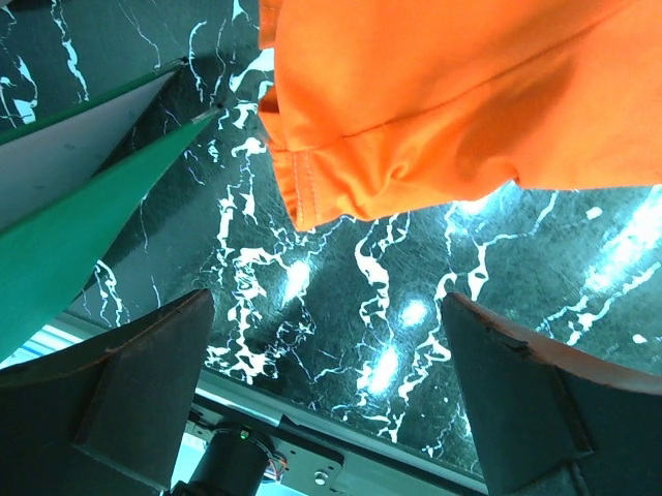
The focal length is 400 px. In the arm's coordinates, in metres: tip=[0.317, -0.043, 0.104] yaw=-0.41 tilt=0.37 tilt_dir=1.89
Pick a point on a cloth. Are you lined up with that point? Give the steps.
Cloth: pixel (403, 105)
Going straight down, the gripper lands at: (366, 208)
Offset right in the image ≈ 0.014 m
Offset up in the image ≈ 0.054 m
Image right, in the arm's axes = (cos(yaw), sin(yaw)) = (cos(-0.41), sin(-0.41)) = (0.917, -0.399)
Image up, in the arm's axes = (-sin(yaw), cos(yaw)) = (0.399, 0.917)
Move = offset right × image right + offset up × image up = 0.014 × (0.917, -0.399) + 0.054 × (0.399, 0.917) = (0.034, 0.044) m
New position = tip + move = (0.317, -0.043) + (0.034, 0.044) = (0.351, 0.001) m
Length of the move = √(0.034² + 0.044²) = 0.056 m
Lined up (within 0.02 m)? 0.056 ≥ 0.02, so no
